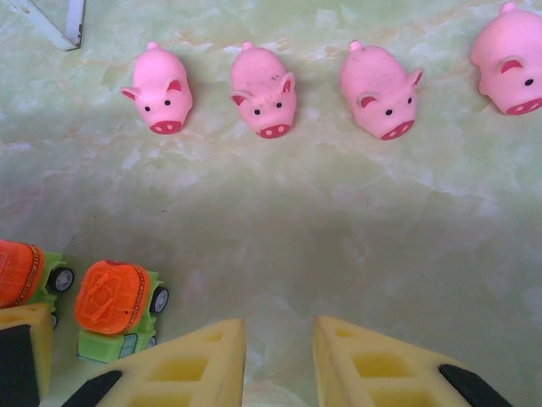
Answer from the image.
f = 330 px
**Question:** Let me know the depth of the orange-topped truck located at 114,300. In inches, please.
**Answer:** Approx. 5.3 in.

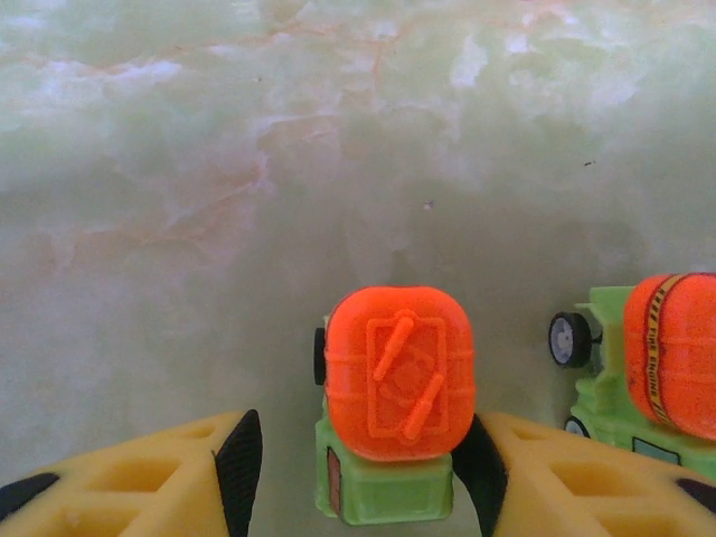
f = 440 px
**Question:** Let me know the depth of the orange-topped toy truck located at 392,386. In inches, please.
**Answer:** Approx. 2.7 in.

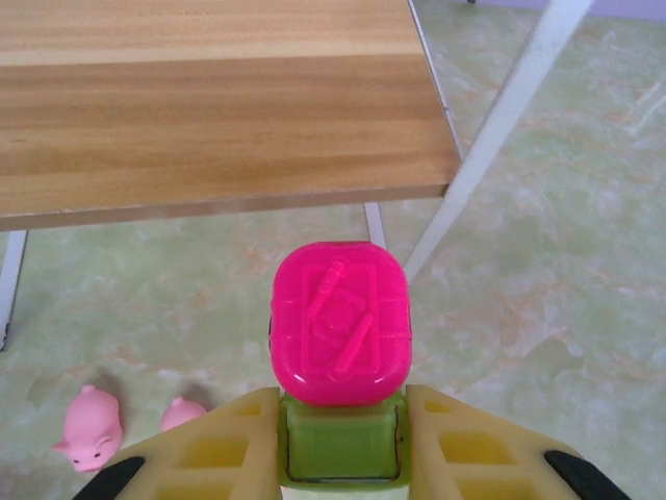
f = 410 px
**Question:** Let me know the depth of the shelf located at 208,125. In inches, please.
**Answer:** Approx. 6.8 in.

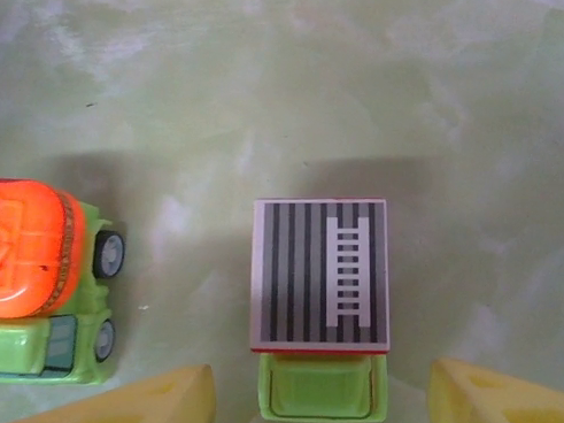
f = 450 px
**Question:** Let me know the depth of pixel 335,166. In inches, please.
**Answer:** Approx. 4.9 in.

